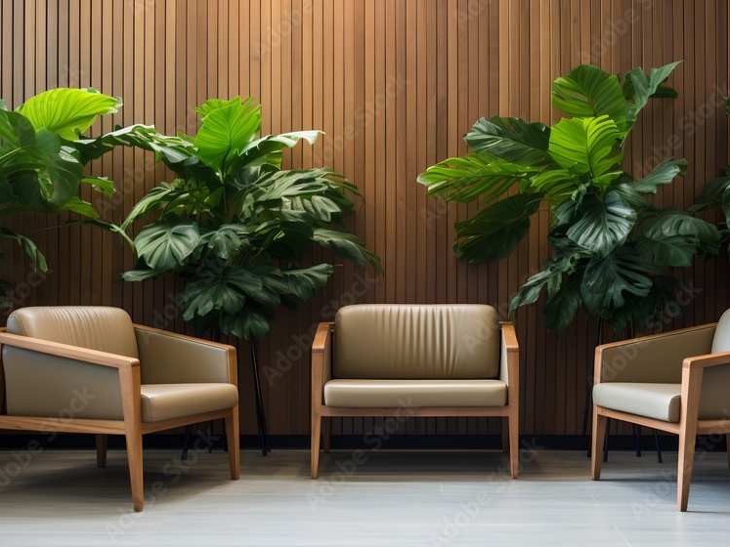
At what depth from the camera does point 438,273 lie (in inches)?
183

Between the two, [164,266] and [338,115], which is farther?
[338,115]

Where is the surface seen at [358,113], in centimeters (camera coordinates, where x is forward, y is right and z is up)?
(468, -4, 98)

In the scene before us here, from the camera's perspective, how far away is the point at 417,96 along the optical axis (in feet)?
15.3

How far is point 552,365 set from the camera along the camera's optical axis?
4566 millimetres

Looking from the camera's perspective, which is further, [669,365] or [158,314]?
[158,314]

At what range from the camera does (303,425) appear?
4639 millimetres

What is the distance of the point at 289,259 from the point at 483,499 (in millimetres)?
1802

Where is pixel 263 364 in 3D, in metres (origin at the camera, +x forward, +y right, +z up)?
(4.67, -0.62, -0.56)

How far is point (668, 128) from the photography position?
4.55 metres

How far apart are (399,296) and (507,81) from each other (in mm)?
1475

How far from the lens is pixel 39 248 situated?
4.74 metres

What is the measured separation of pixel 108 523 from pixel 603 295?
101 inches

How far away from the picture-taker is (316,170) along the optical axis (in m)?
4.25

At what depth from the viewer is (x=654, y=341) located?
3856 millimetres

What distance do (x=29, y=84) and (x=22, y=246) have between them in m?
1.00

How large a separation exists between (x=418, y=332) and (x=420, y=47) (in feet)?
5.77

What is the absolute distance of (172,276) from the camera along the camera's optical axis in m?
4.70

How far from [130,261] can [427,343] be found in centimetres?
190

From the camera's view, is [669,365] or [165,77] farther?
[165,77]

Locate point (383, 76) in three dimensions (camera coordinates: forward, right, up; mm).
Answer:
(4665, 115, 1208)
